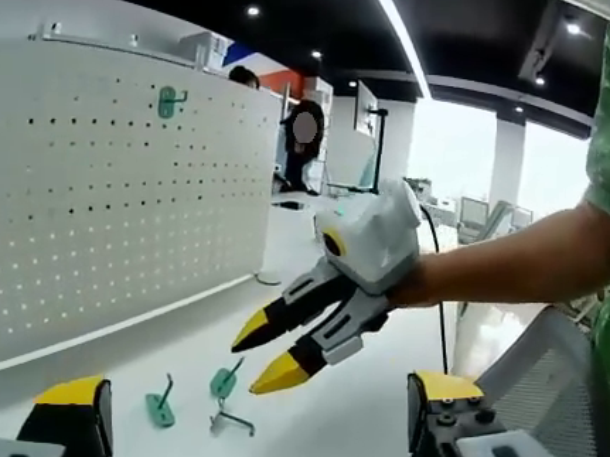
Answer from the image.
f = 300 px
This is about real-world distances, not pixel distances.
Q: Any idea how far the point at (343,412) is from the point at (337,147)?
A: 5404 millimeters
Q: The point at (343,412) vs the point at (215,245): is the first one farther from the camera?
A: no
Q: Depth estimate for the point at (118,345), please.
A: 312 millimeters
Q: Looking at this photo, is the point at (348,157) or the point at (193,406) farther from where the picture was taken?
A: the point at (348,157)
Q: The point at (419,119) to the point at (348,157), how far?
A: 1639 millimeters
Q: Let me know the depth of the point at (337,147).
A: 5391 millimeters
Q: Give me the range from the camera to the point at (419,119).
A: 5190 millimeters
